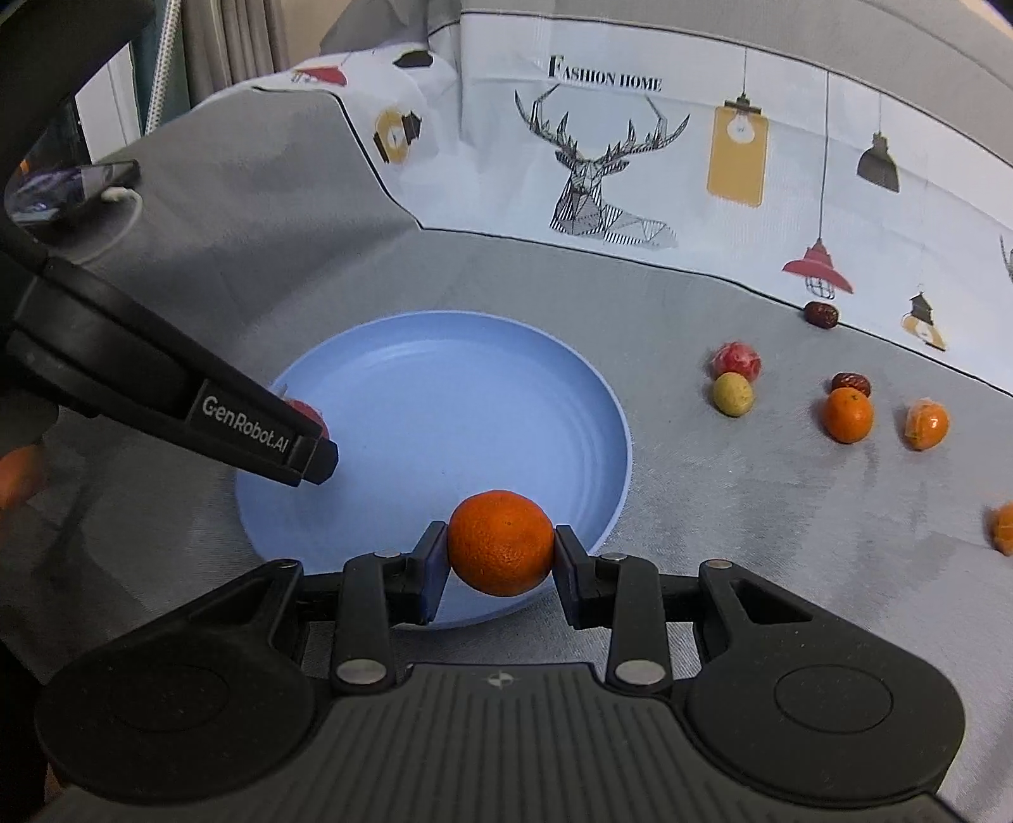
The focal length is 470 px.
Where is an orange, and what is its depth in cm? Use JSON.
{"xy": [501, 541], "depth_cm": 12.5}
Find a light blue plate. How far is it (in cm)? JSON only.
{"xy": [437, 407], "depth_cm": 26.5}
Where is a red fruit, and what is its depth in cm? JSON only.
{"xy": [740, 358], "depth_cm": 28.1}
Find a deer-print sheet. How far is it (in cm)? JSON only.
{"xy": [775, 175], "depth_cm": 37.7}
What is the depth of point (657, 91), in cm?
39.4
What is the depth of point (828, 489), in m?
0.23
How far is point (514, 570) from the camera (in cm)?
12.3
